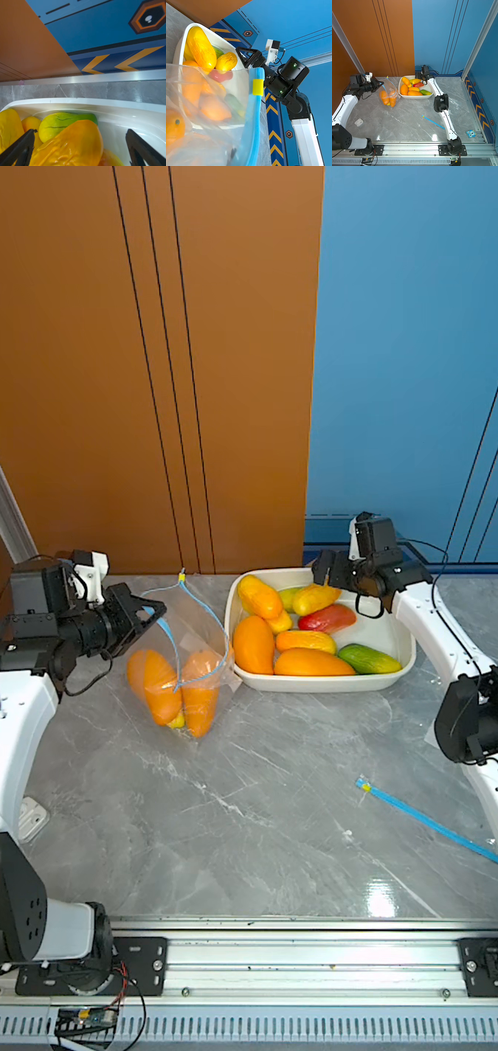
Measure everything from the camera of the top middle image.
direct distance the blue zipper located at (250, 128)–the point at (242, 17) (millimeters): 485
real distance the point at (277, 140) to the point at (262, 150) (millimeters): 199
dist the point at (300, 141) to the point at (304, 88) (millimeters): 536
